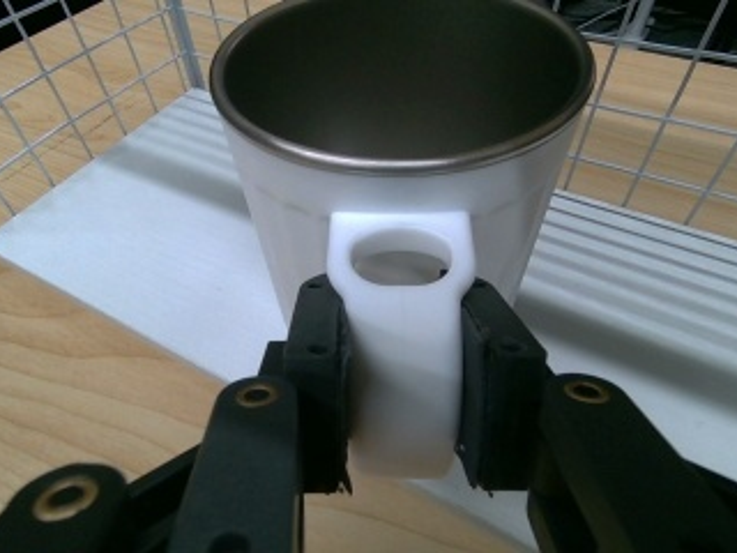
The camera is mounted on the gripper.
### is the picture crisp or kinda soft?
a bit soft and grainy

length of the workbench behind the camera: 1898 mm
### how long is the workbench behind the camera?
1898 mm

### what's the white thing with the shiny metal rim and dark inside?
it's a white mug with a metal lining.

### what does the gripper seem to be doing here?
gripping a mug by its handle

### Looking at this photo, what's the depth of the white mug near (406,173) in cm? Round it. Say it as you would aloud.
Eight centimetres

